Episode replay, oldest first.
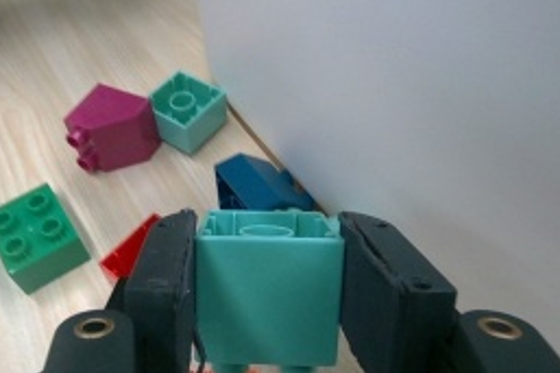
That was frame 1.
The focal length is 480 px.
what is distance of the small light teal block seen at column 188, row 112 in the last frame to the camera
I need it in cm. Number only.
23.7

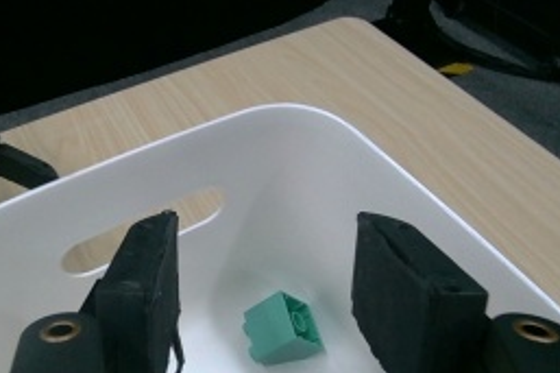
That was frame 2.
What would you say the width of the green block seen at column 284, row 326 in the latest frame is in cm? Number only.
4.0

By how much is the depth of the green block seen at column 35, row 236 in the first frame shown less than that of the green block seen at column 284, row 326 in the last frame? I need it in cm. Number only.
6.6

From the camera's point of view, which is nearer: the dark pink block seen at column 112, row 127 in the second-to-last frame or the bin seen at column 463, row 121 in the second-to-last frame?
bin

